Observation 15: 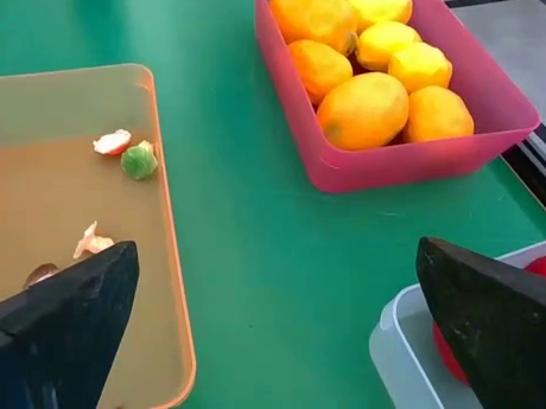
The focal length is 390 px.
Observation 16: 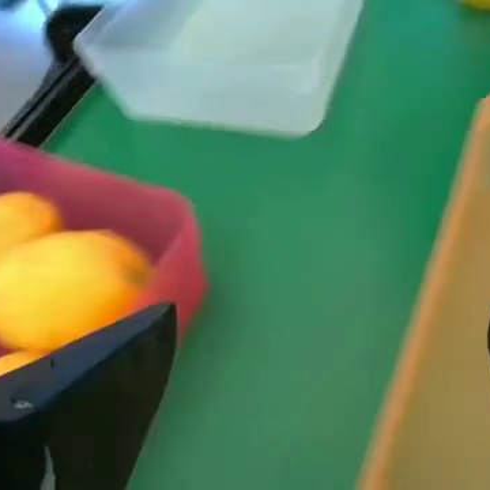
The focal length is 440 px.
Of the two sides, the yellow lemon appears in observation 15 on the right.
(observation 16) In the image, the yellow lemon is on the left.
